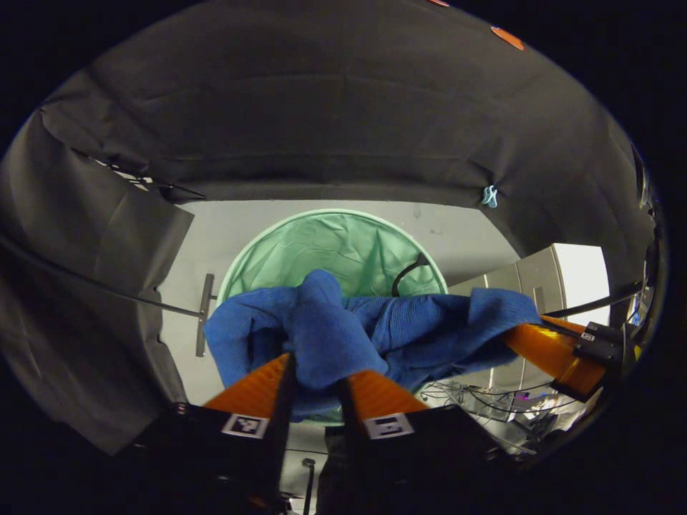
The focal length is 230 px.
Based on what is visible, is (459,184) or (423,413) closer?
(423,413)

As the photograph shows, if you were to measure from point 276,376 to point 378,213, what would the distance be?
49.1cm

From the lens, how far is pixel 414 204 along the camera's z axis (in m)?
0.568

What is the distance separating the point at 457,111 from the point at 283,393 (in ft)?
1.720

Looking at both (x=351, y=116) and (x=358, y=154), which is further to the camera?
(x=358, y=154)

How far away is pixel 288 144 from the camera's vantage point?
14.72 inches

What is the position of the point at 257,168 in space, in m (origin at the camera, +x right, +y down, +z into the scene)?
(-0.175, -0.213, 0.419)

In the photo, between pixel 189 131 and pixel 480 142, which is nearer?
pixel 189 131

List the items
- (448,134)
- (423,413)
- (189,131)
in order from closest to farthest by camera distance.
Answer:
(423,413), (189,131), (448,134)

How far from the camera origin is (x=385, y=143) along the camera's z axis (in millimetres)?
400

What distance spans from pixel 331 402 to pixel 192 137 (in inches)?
19.28

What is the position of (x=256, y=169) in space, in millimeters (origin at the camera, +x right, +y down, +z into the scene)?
(-177, -212, 420)

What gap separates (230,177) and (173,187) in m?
0.157

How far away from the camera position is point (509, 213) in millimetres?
583

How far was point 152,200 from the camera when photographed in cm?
36.8

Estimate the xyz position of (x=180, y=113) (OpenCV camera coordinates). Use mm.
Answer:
(-275, -294, 244)

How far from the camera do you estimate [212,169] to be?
0.394 meters

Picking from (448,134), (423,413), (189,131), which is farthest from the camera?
(448,134)

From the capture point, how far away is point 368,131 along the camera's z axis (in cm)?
36.8

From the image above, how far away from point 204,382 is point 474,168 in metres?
0.887

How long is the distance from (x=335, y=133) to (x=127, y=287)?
1.889ft

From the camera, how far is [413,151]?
0.424 m

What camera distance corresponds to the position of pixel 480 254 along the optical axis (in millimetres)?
555
